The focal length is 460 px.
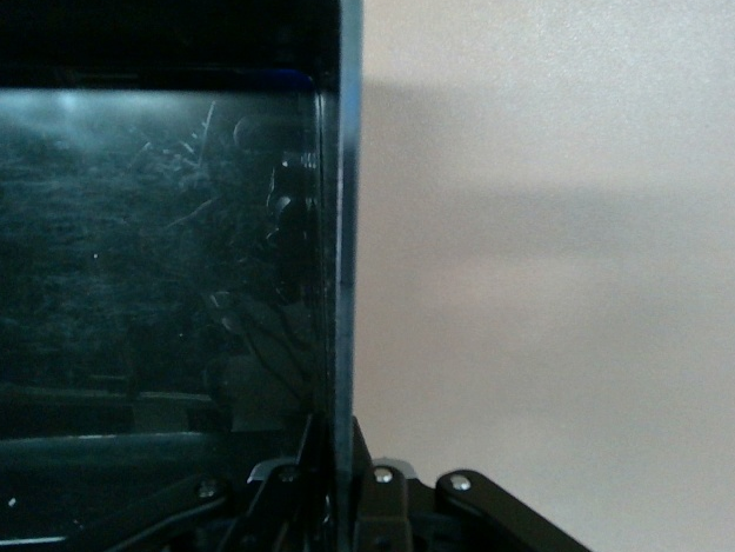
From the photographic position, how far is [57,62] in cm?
17.2

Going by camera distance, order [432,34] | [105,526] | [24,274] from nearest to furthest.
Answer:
[105,526] → [432,34] → [24,274]

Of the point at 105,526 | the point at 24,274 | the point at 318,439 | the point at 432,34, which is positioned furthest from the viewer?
the point at 24,274

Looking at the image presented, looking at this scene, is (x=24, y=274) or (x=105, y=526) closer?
(x=105, y=526)

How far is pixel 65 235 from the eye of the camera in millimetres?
190

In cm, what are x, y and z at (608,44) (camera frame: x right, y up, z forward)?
(9.4, 9.1, 17.6)

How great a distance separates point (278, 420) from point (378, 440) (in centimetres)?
9.6

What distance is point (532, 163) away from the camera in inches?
7.35

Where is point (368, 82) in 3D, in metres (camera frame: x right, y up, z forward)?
(0.000, 0.074, 0.175)

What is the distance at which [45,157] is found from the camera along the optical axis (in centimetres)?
18.0

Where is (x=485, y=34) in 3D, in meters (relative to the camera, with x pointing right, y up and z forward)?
(0.045, 0.091, 0.172)

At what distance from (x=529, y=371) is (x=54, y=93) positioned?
0.232 metres

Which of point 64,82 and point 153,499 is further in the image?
point 64,82

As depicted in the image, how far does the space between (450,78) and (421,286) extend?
8.5 cm

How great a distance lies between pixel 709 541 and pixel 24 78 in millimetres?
403

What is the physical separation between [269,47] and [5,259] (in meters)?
0.142

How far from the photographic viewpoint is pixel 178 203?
19.0cm

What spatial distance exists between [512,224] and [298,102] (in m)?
0.102

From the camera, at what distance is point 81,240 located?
0.626 ft

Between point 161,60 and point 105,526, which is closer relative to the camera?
point 105,526

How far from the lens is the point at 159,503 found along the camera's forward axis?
0.106 meters

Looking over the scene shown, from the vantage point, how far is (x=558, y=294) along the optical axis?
0.205 metres

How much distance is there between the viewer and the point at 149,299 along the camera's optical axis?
0.200m
